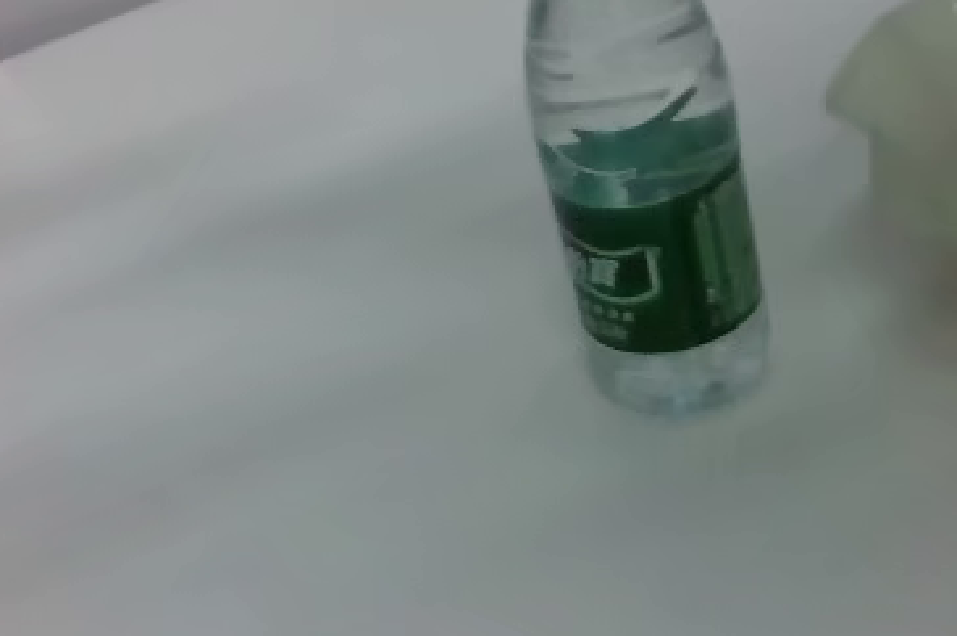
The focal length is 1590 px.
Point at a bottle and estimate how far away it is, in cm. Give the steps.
Location: (629, 85)
Endpoints: (540, 150), (734, 114)
Apparent span = sqrt((734 - 540)**2 + (150 - 114)**2) = 197 px
True span ~ 5.7 cm
Depth = focal length * true span / apparent span = 1590 * 5.7 / 197 = 46.0 cm
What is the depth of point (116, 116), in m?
0.77
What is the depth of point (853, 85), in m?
0.54
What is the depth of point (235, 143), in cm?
72.5
